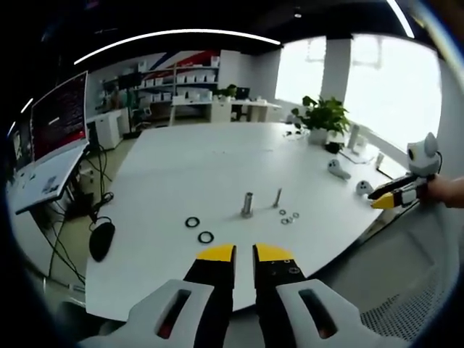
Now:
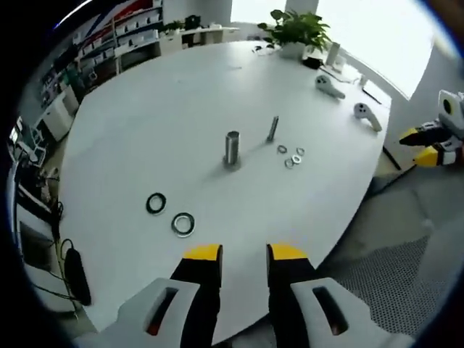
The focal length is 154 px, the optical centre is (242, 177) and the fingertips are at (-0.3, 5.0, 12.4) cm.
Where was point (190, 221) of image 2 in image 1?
[211, 237]
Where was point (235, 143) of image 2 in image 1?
[249, 199]
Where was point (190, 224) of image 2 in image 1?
[210, 238]
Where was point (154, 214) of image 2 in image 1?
[190, 228]
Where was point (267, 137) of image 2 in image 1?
[274, 203]
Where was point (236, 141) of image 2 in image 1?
[250, 198]
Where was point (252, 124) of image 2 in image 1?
[265, 192]
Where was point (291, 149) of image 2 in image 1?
[289, 213]
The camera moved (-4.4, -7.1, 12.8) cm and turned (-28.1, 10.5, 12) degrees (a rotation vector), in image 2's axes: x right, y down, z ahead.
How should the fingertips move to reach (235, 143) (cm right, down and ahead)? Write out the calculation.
Match in image 1: (249, 199)
Lens distortion: too large to triangulate
Depth ~ 20.2 cm
Right of the camera ~ -1.0 cm
Down from the camera ~ -4.6 cm
From the fingertips = (right, down, depth) - fingertips = (-1.0, -4.6, 20.2) - (-0.3, 5.0, 12.4) = (-0.7, -9.6, 7.8) cm
Between the fingers? no
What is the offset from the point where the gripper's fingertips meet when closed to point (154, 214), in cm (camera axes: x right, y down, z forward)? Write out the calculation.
Match in image 1: (190, 228)
Lens distortion: large, but it mostly cancels out here
Without the rotation = (190, 228) rotated by (28.1, -10.5, -12) degrees = (164, 165)
Disparity in y = 165 - 214 = -49 px
Pixels from centre = 165 - 177 = -12 px
Depth = (focal length * move down - pixels from centre * move ahead) / disparity = (154 * (-7.1) - (-12) * 12.8) / (-49) = (-1093.4 - (-153.6)) / (-49) = -939.8 / (-49) = 19.2 cm
Right of the camera ~ -12.7 cm
Down from the camera ~ 5.4 cm
From the fingertips = (right, down, depth) - fingertips = (-12.7, 5.4, 19.2) - (-0.3, 5.0, 12.4) = (-12.4, 0.4, 6.8) cm
Between the fingers? no
